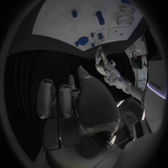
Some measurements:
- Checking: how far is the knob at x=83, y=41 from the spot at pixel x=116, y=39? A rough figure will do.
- 0.24 metres.
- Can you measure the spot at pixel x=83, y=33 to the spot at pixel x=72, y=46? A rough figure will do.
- 0.13 metres.
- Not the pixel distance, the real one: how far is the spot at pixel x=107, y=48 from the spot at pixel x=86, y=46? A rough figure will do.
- 0.25 metres.
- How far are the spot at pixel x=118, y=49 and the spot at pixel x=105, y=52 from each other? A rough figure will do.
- 0.17 metres.
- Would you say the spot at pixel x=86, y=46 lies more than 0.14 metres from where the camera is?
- Yes.
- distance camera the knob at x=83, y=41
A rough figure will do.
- 0.23 metres.
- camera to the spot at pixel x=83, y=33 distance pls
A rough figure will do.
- 0.19 metres.
